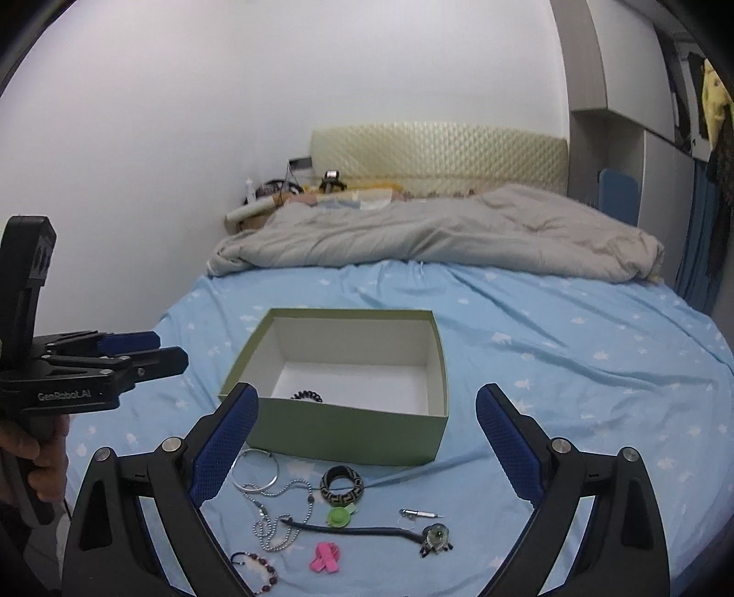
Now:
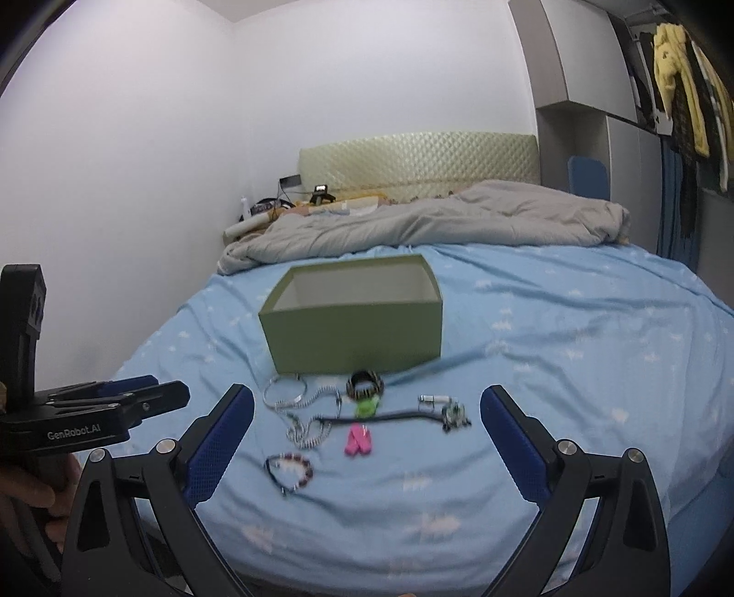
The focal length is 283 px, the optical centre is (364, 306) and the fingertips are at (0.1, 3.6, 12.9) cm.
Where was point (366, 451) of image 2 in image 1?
[333, 571]
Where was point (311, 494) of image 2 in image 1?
out of view
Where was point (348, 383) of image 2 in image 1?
[323, 481]
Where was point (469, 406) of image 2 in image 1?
[454, 528]
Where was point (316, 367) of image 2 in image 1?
[291, 450]
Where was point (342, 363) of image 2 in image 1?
[321, 450]
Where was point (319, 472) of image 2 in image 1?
[284, 581]
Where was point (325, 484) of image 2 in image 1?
[288, 594]
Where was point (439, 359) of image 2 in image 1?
[434, 463]
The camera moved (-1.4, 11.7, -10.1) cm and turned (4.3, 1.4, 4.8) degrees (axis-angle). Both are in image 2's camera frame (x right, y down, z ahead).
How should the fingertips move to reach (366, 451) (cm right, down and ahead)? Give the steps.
Same point in image 1: (333, 571)
Lens distortion: too large to triangulate
Estimated depth ≈ 25.6 cm
Right of the camera ≈ 0.2 cm
Down from the camera ≈ 14.5 cm
From the fingertips = (right, down, depth) − fingertips = (0.2, 14.5, 25.6) − (0.1, 3.6, 12.9) = (0.1, 10.9, 12.7) cm
Is that point where the fingertips would close? no
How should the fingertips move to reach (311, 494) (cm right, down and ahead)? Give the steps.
Same point in image 1: out of view, so can't triangulate
Estimated depth ≈ 21.9 cm
Right of the camera ≈ -5.0 cm
Down from the camera ≈ 17.6 cm
From the fingertips = (right, down, depth) − fingertips = (-5.0, 17.6, 21.9) − (0.1, 3.6, 12.9) = (-5.1, 14.0, 9.0) cm
Is that point where the fingertips would close? no
